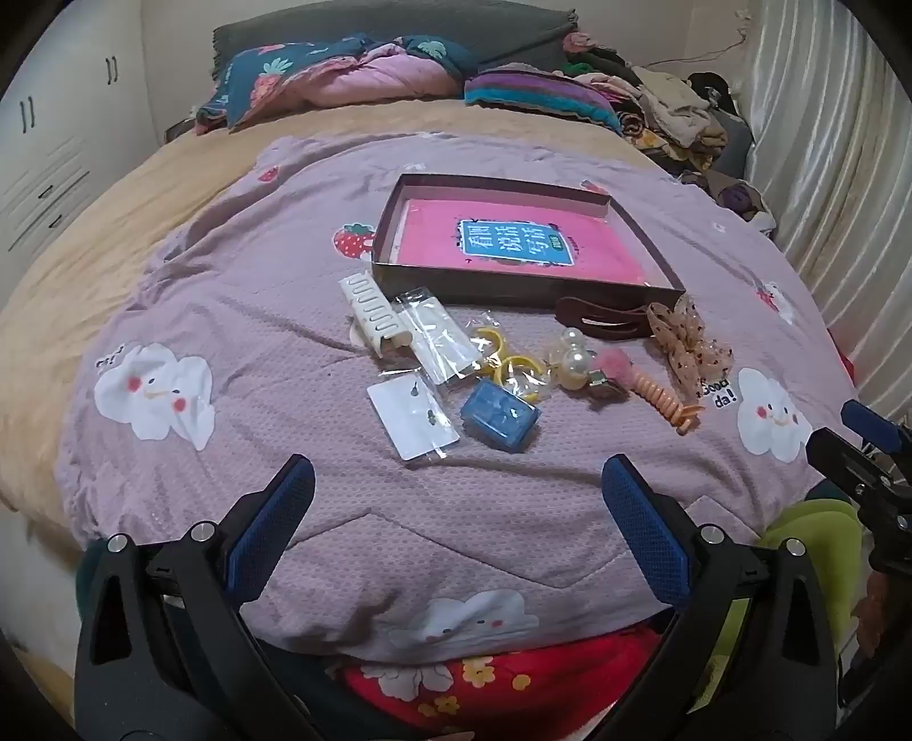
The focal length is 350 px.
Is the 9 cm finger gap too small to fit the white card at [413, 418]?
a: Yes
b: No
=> b: No
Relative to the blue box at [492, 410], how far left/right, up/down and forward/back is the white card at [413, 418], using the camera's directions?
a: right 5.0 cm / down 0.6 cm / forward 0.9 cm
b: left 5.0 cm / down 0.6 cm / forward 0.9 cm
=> b: left 5.0 cm / down 0.6 cm / forward 0.9 cm
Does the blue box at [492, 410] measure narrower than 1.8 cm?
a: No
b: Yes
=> a: No
